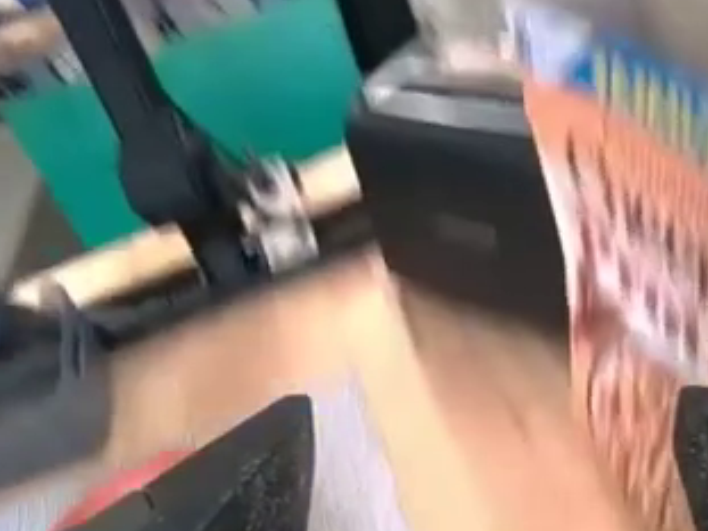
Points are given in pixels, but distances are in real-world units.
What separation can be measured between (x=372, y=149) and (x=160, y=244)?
1.248 feet

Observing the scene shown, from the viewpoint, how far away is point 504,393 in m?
0.533

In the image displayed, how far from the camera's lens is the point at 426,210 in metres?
0.552

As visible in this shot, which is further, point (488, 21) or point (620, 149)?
point (488, 21)

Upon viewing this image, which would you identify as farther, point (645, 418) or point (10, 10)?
point (10, 10)

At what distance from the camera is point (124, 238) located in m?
2.092

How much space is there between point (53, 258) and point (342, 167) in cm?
198.6

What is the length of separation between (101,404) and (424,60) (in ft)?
1.281

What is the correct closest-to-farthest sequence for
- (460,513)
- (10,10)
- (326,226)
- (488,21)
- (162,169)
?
(460,513) < (162,169) < (326,226) < (10,10) < (488,21)

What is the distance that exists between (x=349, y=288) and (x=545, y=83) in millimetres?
407

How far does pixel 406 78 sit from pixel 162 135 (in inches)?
8.17

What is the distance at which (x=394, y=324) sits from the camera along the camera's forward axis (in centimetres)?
62.7

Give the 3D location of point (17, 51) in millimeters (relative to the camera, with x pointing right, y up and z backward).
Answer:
(-844, 536, -1965)

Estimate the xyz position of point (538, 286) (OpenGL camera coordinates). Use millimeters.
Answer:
(133, -15, -524)

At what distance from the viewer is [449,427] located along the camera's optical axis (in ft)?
1.720

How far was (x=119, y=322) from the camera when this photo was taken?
2.404 feet

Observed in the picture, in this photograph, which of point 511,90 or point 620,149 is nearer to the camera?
point 620,149

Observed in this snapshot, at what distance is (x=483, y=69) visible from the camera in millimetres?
532

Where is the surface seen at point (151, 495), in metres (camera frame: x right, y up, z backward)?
(-0.020, -0.023, -0.075)

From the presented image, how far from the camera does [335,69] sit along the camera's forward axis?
77.22 inches

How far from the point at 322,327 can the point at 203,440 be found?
14.1 centimetres

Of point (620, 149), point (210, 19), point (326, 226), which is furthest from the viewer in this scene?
point (210, 19)

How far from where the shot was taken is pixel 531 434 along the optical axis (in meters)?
0.496
